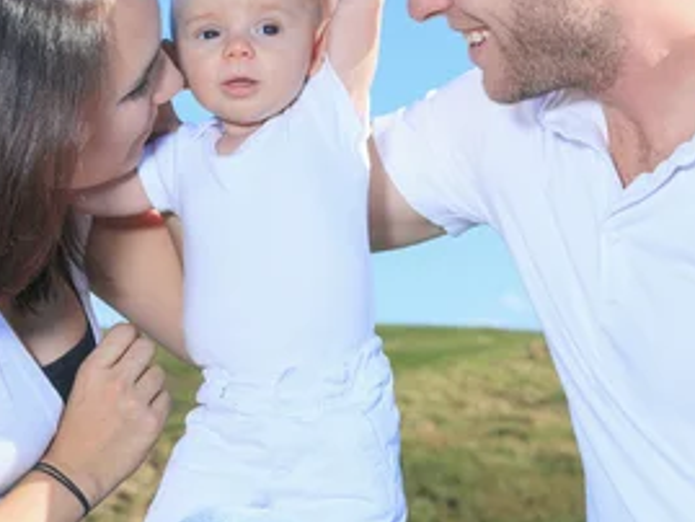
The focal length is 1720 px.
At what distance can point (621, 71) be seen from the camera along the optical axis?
11.2 ft

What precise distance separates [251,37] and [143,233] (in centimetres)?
62

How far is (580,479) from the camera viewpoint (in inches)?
538

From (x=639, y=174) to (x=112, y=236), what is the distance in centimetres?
129

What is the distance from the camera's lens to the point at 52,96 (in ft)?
10.3

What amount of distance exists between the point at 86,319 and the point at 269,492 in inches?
21.2

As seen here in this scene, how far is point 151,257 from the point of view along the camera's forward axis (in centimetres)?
400

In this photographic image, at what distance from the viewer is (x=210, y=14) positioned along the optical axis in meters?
3.62

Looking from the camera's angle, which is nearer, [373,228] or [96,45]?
[96,45]

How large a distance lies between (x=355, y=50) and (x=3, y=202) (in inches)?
35.7

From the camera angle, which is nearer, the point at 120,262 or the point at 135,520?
the point at 120,262

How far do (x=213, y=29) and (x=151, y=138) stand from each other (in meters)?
0.38

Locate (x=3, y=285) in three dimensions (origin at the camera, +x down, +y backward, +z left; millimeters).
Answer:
(45, -3151, 628)

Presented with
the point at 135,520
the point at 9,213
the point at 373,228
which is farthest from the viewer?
the point at 135,520

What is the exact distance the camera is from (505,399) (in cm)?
1559

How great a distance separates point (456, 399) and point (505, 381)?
2.39ft

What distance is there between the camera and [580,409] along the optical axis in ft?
11.2

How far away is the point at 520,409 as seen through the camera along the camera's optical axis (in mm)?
15308

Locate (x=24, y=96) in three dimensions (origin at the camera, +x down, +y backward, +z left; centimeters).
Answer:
(-30, -311, 59)

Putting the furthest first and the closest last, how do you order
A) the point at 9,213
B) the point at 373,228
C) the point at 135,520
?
the point at 135,520, the point at 373,228, the point at 9,213

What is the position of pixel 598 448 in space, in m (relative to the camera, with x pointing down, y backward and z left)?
(0.37, -3.39, -0.49)

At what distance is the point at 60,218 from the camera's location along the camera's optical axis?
10.6ft
